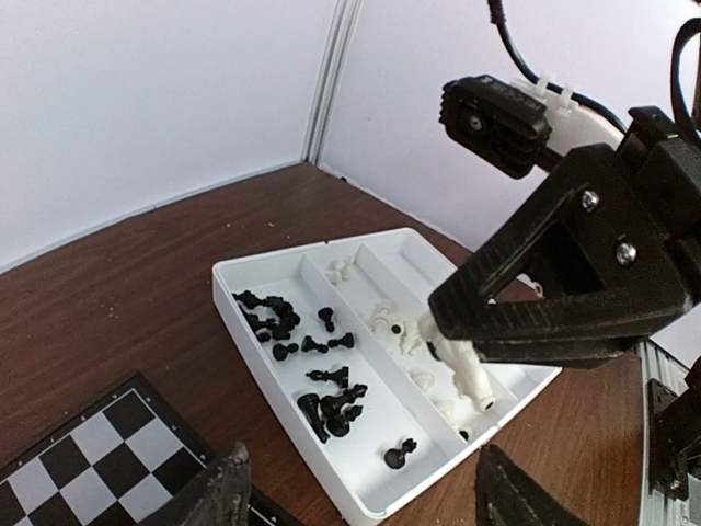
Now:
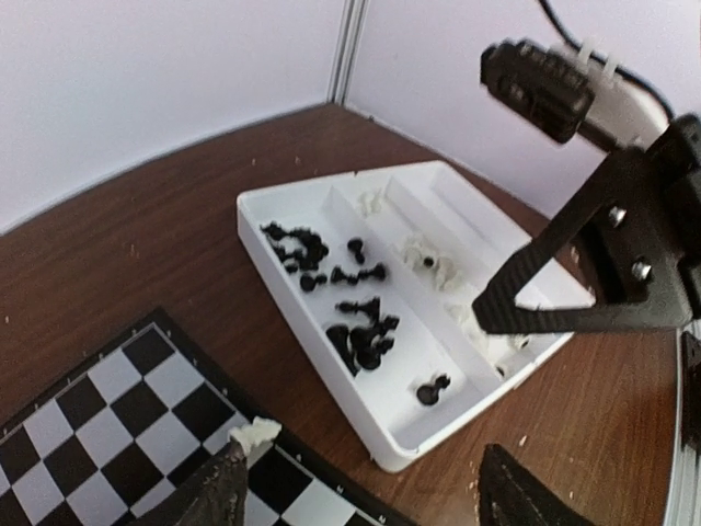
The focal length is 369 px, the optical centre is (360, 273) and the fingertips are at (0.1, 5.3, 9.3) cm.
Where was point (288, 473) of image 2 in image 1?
out of view
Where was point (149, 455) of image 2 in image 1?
[131, 514]
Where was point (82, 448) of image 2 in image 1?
[67, 506]
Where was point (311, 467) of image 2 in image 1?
out of view
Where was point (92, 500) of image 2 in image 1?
out of view
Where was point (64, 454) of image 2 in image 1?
[49, 511]
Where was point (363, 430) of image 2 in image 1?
[333, 492]
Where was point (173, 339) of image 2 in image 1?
[152, 405]
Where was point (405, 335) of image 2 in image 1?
[373, 402]
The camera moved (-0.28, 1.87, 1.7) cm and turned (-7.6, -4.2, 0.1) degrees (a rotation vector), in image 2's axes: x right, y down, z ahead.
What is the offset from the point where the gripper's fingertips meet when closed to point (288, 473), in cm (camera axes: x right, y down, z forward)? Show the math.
Match in image 1: out of view, so can't triangulate
Depth ≈ 19.6 cm
Right of the camera ≈ -4.3 cm
Down from the camera ≈ 11.9 cm
Offset = (right, down, depth) - fingertips = (-4.3, 11.9, 19.6) - (0.1, 5.3, 9.3) = (-4.4, 6.6, 10.3) cm
Would closing now pinch that exact spot? no
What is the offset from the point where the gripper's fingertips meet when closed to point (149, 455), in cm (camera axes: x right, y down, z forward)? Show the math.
Match in image 1: (131, 514)
Lens distortion: too large to triangulate
Depth ≈ 18.1 cm
Right of the camera ≈ -12.8 cm
Down from the camera ≈ 11.0 cm
Offset = (right, down, depth) - fingertips = (-12.8, 11.0, 18.1) - (0.1, 5.3, 9.3) = (-12.9, 5.7, 8.8) cm
Would closing now pinch that exact spot? no
